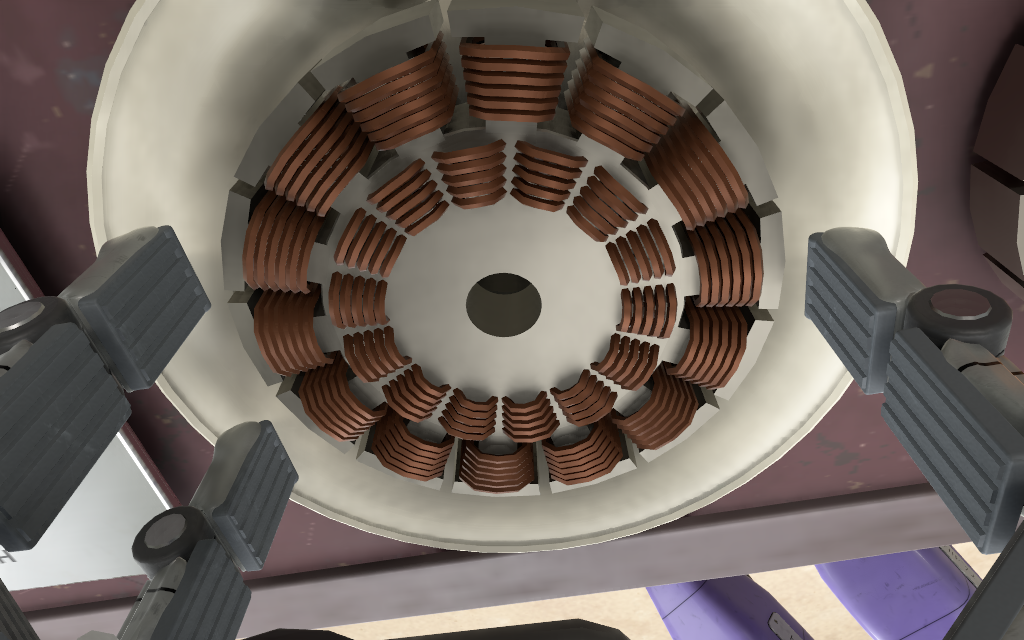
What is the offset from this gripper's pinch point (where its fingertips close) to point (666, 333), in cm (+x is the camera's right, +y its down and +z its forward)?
(3.6, 0.3, 0.6)

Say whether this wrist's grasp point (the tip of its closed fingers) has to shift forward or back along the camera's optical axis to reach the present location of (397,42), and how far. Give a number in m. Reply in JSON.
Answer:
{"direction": "back", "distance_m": 0.025}

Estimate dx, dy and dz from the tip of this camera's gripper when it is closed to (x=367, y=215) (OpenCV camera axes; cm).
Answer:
(-3.2, -2.3, -0.6)

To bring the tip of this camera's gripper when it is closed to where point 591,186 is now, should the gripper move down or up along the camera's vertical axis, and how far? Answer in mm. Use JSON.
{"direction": "up", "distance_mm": 28}

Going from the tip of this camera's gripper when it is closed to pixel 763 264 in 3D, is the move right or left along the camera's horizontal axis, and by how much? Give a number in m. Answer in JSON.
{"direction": "right", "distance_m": 0.057}

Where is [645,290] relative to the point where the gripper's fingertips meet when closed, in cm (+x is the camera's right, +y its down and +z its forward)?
(3.1, -0.7, 0.3)

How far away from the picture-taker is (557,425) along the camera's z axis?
0.591 ft

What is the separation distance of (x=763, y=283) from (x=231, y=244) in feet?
0.397

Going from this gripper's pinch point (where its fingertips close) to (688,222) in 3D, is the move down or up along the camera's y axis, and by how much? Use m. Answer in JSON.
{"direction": "up", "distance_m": 0.021}

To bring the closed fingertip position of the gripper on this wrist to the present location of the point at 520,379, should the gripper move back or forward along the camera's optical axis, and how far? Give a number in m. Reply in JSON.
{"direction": "forward", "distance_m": 0.019}

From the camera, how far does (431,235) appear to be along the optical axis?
15.1 centimetres

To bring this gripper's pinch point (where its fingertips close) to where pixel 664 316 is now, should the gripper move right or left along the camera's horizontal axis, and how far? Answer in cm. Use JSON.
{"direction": "right", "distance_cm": 3.5}

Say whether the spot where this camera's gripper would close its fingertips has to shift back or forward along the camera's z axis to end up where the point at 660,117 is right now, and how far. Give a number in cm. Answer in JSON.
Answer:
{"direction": "back", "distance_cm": 2.2}

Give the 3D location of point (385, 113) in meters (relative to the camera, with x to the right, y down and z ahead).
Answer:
(-0.024, -0.040, 0.132)

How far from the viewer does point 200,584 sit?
132 mm

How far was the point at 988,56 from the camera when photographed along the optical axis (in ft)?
0.541

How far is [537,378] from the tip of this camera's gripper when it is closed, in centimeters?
2.5

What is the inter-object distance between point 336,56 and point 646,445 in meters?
0.121

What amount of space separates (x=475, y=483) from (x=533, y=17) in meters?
0.119

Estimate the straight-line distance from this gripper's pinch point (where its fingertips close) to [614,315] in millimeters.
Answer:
26
